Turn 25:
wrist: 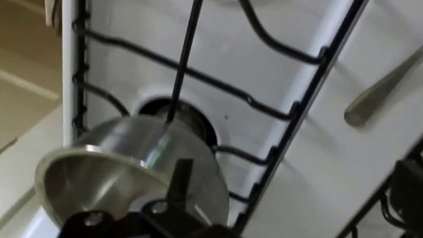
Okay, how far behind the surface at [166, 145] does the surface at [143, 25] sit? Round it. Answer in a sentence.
The surface at [143, 25] is 7 centimeters farther back.
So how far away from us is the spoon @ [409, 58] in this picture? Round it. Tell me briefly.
28 centimeters.
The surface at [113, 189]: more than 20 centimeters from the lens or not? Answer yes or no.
Yes.
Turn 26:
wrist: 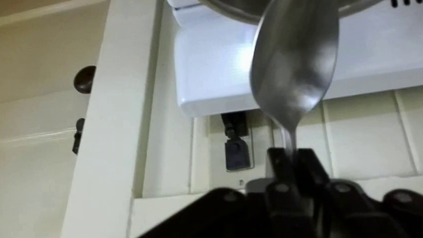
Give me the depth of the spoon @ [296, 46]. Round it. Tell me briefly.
17 centimeters or so.
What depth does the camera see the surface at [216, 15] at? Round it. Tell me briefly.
40 centimeters, roughly.
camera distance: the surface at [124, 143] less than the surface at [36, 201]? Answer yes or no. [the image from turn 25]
Yes.
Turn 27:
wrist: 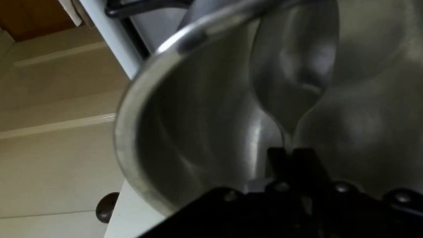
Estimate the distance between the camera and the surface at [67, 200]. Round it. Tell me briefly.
75 centimeters, roughly.
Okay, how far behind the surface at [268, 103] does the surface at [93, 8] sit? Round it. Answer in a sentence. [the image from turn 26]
It's 69 centimeters deeper.
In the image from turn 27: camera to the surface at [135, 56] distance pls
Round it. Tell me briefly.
Close to 26 centimeters.
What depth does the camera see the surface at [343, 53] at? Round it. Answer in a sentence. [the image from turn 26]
That's 36 centimeters.
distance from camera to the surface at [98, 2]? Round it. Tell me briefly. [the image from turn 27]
Estimated at 23 centimeters.
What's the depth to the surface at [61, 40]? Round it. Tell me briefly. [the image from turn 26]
Roughly 84 centimeters.
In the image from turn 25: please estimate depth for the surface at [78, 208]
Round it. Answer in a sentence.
It's about 36 centimeters away.
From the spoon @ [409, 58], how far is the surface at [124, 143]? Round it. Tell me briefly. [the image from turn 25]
23 centimeters or so.
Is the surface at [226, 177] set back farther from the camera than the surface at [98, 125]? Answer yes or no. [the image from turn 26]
No.
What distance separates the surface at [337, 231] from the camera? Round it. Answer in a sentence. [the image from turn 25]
I'd say 41 centimeters.
